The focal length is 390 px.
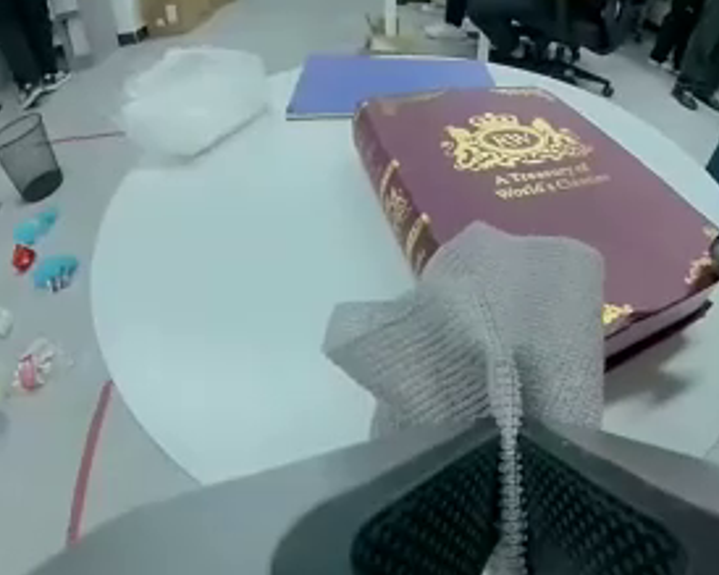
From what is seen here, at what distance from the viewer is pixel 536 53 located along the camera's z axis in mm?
1690

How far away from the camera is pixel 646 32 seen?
2.673m

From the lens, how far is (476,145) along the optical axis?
220mm

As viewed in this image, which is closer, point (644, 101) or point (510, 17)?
point (510, 17)

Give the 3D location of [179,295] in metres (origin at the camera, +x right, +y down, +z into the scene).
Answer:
(-0.098, 0.006, 0.224)

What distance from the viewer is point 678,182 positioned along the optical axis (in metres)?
0.265

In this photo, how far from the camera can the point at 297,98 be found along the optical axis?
360 millimetres

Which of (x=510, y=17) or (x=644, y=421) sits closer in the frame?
(x=644, y=421)

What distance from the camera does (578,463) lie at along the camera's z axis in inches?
3.01

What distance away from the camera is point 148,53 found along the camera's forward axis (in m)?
2.478

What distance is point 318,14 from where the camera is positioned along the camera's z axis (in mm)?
2828

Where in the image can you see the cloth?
(481, 332)

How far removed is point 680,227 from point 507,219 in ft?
0.322

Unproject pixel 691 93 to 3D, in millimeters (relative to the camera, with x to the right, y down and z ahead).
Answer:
(1966, -1185, 1661)

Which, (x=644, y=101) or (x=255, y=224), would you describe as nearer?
(x=255, y=224)

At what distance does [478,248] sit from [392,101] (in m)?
0.172

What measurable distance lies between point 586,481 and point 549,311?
6.3 cm

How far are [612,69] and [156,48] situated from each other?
3.157 m
